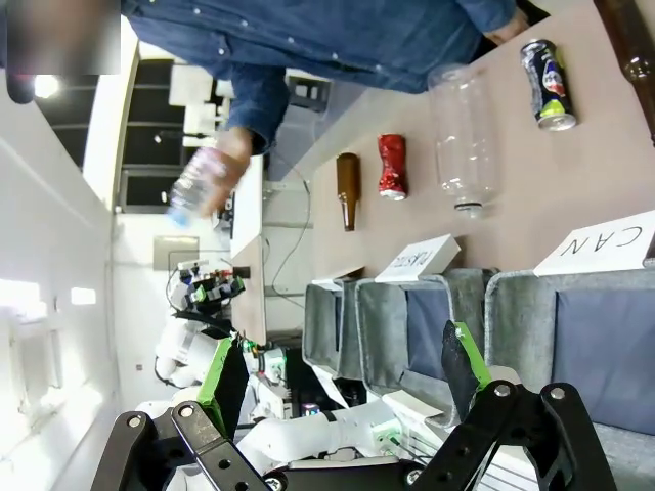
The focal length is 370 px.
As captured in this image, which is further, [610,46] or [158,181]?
[158,181]

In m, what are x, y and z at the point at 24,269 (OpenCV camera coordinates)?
(-2.302, 0.127, 2.158)

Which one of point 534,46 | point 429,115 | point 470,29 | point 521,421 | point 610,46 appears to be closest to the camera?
point 521,421

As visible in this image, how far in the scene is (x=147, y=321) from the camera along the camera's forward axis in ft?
17.461

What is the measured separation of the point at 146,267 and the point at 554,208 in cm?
595.5

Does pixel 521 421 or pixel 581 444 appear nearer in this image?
pixel 581 444

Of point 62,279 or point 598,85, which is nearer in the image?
point 598,85

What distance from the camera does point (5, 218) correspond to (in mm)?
1866

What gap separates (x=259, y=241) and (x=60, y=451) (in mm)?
2546

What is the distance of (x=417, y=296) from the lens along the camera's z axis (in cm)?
68.1

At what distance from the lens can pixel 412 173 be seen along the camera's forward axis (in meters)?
0.703

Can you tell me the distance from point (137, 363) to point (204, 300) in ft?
17.490

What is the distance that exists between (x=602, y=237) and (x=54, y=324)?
3.690 metres

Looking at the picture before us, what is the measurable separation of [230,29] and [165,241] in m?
5.664

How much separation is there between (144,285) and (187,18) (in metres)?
5.661

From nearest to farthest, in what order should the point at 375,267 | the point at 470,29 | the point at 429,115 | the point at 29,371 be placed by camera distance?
the point at 470,29
the point at 429,115
the point at 375,267
the point at 29,371

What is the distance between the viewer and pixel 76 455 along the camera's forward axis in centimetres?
250.5

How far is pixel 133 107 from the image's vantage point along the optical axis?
5.514m

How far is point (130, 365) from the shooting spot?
5084mm

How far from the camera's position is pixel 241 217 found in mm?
2386

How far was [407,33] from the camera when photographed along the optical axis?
0.524 m

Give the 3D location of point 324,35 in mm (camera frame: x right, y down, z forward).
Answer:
(-4, -345, 523)

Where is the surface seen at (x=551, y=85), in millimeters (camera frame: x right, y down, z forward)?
(264, -198, 353)
